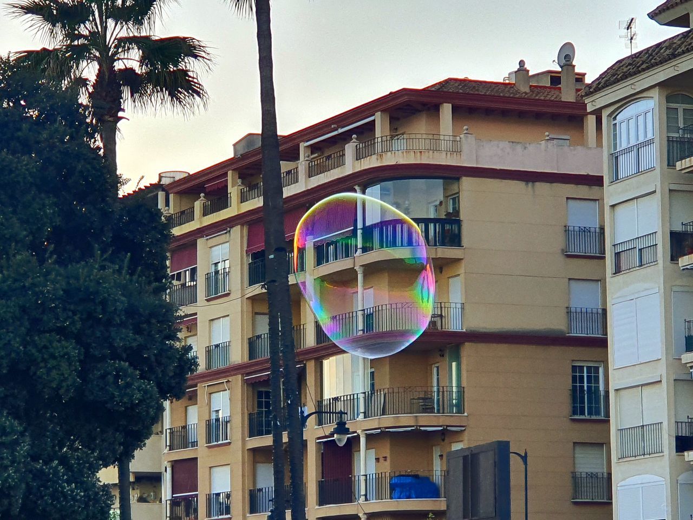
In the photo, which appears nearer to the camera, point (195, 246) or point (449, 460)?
point (449, 460)

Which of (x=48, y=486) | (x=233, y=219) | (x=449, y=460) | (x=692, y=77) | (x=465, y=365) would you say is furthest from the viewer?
(x=233, y=219)

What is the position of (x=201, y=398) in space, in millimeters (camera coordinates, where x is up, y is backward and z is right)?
(-6084, -65938, -6369)

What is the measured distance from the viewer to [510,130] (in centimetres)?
5700

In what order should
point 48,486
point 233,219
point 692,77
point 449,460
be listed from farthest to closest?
1. point 233,219
2. point 692,77
3. point 48,486
4. point 449,460

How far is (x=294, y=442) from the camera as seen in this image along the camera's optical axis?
28188 millimetres

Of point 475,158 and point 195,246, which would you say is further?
point 195,246

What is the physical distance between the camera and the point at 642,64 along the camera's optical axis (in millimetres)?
44844

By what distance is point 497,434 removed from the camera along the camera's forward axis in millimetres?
52344

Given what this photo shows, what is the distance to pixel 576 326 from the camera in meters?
54.2

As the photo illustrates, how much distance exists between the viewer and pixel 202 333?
217 ft

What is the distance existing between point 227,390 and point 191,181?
34.4 ft

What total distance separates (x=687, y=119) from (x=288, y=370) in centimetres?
2104

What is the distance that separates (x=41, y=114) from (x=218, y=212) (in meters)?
36.8

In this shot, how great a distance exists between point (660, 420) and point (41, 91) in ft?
72.8

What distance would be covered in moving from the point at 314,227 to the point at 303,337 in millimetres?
25280

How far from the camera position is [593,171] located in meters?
55.3

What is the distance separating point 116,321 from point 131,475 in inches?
1804

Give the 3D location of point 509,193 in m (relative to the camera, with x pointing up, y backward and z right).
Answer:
(2.42, -54.25, 5.89)

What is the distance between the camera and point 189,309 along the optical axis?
67438 mm

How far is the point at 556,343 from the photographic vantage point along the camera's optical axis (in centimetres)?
5384

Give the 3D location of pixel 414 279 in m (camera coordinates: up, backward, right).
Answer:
(-0.45, -34.81, 1.59)

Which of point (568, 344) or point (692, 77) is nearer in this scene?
point (692, 77)
